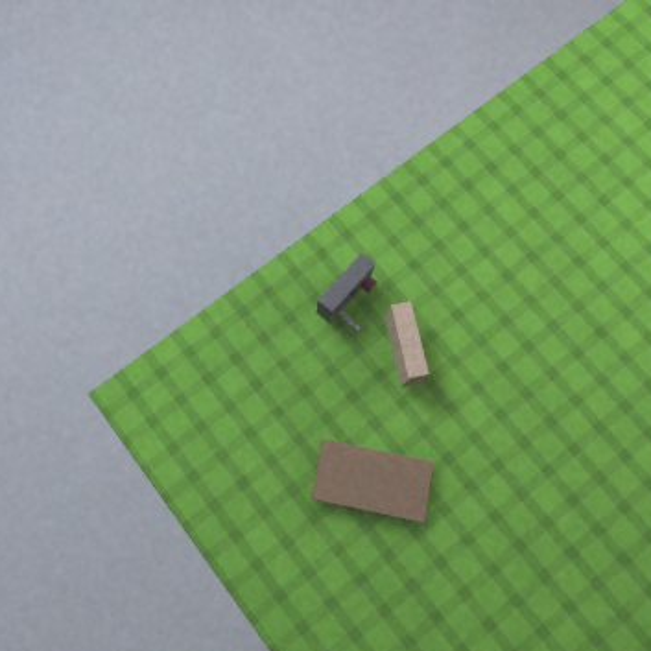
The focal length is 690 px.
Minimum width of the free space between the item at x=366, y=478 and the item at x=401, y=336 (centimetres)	9
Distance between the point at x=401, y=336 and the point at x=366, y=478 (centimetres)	18
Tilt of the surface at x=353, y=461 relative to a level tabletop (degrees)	0
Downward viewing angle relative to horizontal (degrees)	75
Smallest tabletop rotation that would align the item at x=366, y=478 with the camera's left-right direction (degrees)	11
